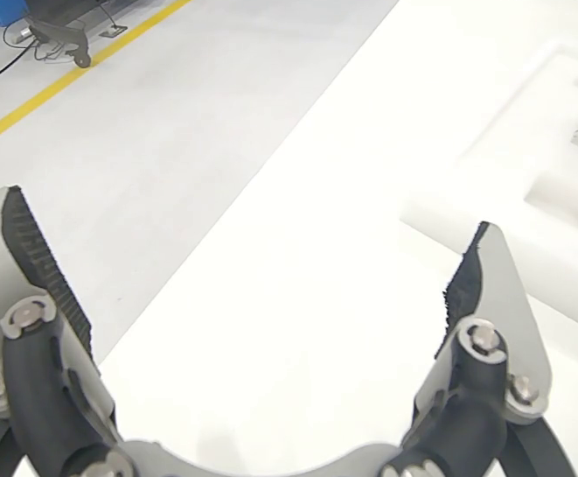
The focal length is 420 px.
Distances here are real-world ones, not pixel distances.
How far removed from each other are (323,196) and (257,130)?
1099 millimetres

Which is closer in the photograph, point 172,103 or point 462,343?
point 462,343

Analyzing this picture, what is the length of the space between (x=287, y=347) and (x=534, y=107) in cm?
31.8

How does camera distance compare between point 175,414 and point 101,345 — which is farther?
point 101,345

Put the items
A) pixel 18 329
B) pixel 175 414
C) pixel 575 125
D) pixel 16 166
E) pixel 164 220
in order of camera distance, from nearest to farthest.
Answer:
1. pixel 18 329
2. pixel 175 414
3. pixel 575 125
4. pixel 164 220
5. pixel 16 166

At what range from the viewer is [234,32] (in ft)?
6.240

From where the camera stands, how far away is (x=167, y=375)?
0.279 metres

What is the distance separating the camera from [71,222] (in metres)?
1.210

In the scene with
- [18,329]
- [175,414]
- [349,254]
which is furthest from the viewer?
[349,254]

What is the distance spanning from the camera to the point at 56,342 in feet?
0.263

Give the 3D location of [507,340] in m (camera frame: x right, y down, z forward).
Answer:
(0.045, 0.021, 0.089)

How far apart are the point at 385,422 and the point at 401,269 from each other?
11.1 centimetres

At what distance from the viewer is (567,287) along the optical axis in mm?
292

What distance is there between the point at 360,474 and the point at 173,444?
0.224 meters

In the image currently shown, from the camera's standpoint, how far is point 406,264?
324 mm

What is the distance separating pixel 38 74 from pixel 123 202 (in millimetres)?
1128

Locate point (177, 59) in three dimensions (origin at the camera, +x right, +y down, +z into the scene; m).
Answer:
(-0.500, -0.797, 1.788)

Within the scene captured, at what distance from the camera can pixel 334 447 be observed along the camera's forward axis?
250mm

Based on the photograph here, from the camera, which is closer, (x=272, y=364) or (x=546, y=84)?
(x=272, y=364)

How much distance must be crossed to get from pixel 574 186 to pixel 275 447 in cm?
28.9

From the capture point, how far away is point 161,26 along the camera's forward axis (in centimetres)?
203.5

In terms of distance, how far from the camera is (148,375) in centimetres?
27.9

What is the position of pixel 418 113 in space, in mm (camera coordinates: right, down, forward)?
(135, -131, 436)
